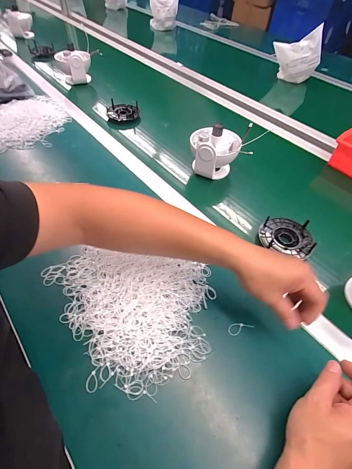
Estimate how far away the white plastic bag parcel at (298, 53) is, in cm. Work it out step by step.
Endpoints: (323, 22), (278, 79)
Real span ≈ 27.5 cm
Span in pixels = √((323 − 278)² + (79 − 22)²) = 73 px
Focal length ≈ 250 px
Depth = focal length × real span ÷ span in pixels = 250 × 27.5 ÷ 73 = 94.2 cm
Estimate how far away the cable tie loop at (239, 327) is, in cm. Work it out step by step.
Endpoints: (229, 335), (251, 325)
Real span ≈ 3.7 cm
Span in pixels = √((251 − 229)² + (335 − 325)²) = 24 px
Depth = focal length × real span ÷ span in pixels = 250 × 3.7 ÷ 24 = 38.5 cm
